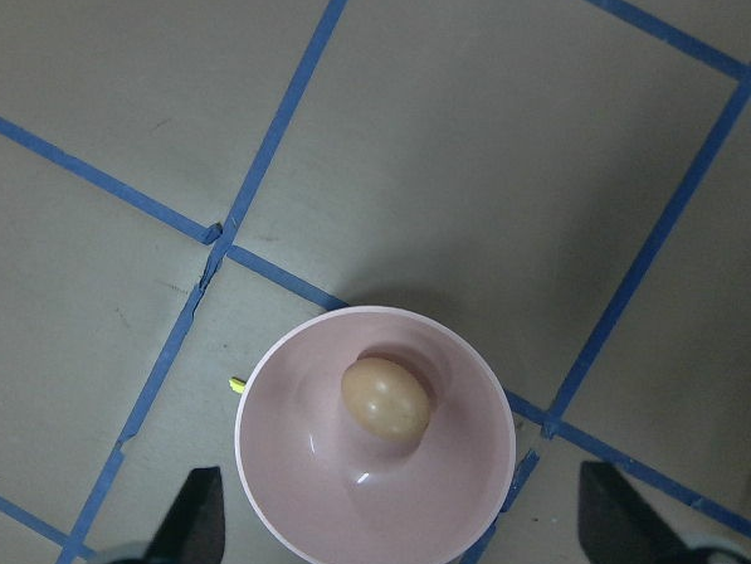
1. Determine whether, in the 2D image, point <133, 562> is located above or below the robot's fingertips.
Below
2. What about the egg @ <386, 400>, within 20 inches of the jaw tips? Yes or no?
Yes
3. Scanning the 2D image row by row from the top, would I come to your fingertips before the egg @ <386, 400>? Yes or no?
No
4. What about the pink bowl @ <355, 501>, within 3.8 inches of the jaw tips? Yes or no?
No
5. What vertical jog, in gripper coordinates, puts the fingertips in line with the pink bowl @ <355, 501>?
Down 4.2 inches
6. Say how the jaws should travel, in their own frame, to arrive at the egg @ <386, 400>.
Right 0.3 inches; down 1.4 inches; forward 6.9 inches
